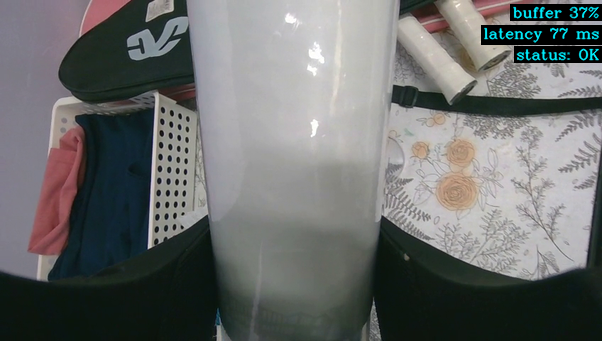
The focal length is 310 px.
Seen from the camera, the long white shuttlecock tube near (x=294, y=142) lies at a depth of 0.079m.
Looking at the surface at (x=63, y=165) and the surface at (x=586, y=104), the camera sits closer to the surface at (x=586, y=104).
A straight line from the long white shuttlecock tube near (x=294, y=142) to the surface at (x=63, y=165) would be 0.488m long.
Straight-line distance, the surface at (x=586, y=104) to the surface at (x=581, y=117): 0.012m.
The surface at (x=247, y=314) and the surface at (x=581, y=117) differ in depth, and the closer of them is the surface at (x=247, y=314).
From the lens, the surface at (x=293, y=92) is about 0.075m away.
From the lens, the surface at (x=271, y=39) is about 0.072m away.
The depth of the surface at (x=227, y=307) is 0.105m.
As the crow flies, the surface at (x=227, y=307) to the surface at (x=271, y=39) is 0.087m.
